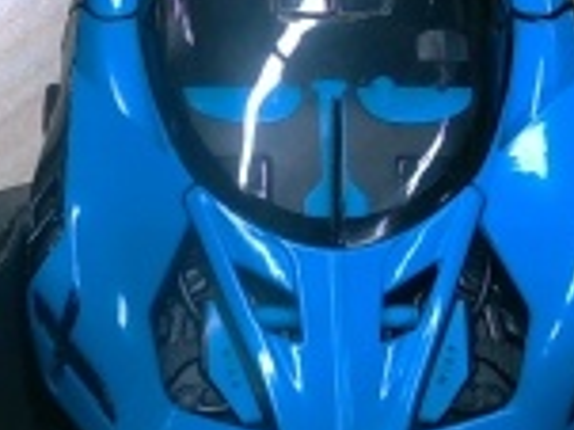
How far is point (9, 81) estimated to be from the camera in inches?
4.92

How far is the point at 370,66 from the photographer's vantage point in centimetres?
8.4

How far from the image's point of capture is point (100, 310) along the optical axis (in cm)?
7.6

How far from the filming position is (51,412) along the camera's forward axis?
7.9 centimetres

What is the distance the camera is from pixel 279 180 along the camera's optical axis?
81 mm

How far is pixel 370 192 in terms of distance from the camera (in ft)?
0.266

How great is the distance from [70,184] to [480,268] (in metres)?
0.040

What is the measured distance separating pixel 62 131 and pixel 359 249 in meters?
0.032

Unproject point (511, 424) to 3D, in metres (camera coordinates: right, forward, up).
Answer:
(0.020, 0.076, -0.019)

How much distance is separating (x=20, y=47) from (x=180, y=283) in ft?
0.223

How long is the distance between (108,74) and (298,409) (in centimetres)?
3.9

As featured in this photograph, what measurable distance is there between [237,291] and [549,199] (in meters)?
0.032

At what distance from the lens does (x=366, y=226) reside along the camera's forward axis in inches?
3.15

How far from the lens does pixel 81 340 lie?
75mm

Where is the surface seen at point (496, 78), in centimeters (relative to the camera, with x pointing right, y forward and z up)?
(2.2, 8.6, 1.4)

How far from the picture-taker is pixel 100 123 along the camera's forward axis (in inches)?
3.27

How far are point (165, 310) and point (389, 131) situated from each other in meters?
0.028

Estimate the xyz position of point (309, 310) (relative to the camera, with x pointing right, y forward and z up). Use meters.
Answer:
(0.002, 0.077, -0.009)
